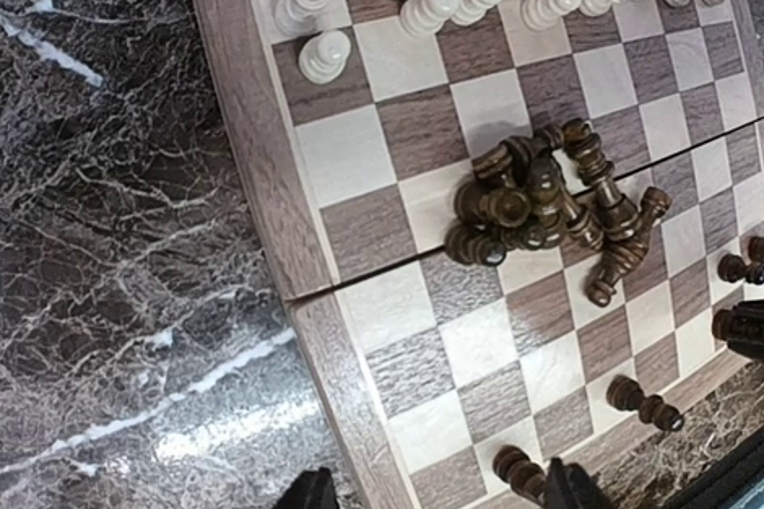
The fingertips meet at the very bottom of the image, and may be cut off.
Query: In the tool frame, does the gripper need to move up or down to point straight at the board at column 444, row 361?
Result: down
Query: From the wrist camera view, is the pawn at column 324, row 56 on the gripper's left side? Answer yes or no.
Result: yes
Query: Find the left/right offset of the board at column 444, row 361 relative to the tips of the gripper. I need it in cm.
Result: 0.3 right
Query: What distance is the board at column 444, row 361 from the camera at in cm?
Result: 21.6
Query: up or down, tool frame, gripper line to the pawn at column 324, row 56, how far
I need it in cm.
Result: 5.8 up
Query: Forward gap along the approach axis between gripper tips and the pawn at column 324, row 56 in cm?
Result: 11.4
